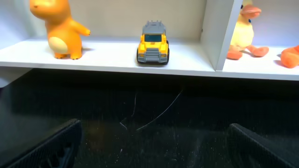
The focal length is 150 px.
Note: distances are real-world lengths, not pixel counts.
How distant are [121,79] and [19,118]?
0.245 metres

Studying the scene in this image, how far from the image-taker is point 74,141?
9.1 cm

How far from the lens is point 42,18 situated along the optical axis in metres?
0.280

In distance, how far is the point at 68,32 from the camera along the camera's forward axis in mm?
310

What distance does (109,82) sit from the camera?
41.9cm

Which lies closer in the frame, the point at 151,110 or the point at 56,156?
the point at 56,156

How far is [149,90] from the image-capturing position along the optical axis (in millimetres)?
388

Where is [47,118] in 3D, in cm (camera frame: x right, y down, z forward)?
(-20.4, 7.1, 31.0)

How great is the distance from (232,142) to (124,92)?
0.310 m

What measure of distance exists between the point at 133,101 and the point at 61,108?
0.161 m

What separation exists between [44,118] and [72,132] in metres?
0.283

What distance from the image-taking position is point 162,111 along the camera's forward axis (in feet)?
1.059

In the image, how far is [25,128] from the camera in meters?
0.289

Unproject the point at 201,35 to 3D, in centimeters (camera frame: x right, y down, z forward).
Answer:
(15.1, -13.5, 41.4)

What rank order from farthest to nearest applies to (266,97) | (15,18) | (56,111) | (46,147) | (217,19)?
(15,18) → (266,97) → (56,111) → (217,19) → (46,147)

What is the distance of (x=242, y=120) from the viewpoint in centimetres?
29.7

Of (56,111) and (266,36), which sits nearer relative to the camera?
(56,111)

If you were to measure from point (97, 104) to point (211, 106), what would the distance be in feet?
0.845

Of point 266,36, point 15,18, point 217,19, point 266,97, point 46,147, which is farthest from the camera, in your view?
point 15,18

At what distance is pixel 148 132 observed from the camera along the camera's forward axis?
0.912ft

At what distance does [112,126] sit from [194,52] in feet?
0.806

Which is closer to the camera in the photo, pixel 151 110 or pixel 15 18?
pixel 151 110

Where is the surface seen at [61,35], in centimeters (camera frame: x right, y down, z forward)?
(-17.3, -9.9, 30.5)
